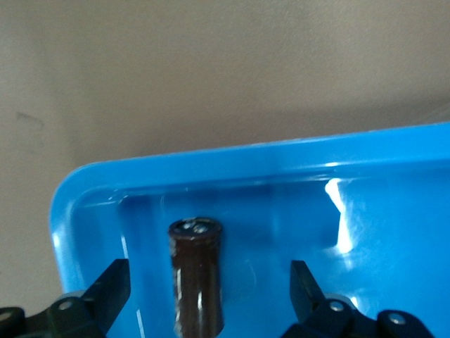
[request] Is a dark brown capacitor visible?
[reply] yes
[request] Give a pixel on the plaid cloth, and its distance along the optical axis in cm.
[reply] I can't tell, because I don't see any plaid cloth.
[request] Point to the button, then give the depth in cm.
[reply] I can't tell, because I don't see any button.
